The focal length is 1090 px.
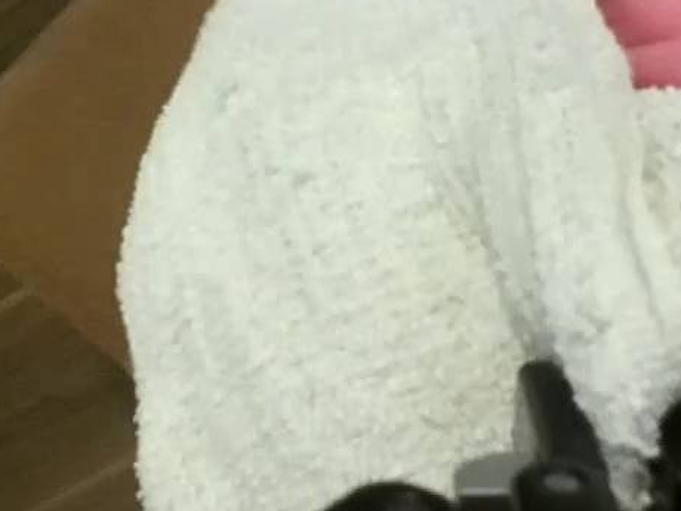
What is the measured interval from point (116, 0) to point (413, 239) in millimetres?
360

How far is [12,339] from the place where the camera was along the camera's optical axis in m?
0.853

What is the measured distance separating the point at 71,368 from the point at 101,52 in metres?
0.415

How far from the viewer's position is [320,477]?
0.167 m

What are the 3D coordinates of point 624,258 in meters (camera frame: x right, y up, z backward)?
(0.040, 0.000, -0.150)

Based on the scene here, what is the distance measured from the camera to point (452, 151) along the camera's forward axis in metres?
0.174

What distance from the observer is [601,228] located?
152 mm

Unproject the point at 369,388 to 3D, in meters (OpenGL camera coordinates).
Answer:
(0.005, -0.021, -0.168)

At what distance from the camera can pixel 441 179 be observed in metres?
0.174

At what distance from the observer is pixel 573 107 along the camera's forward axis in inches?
6.40

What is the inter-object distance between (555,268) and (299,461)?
51 mm

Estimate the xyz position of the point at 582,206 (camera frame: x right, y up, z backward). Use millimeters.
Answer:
(35, 7, -154)

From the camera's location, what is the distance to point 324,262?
177 millimetres

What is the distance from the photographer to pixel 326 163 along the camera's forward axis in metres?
0.183

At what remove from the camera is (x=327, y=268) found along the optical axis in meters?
0.176
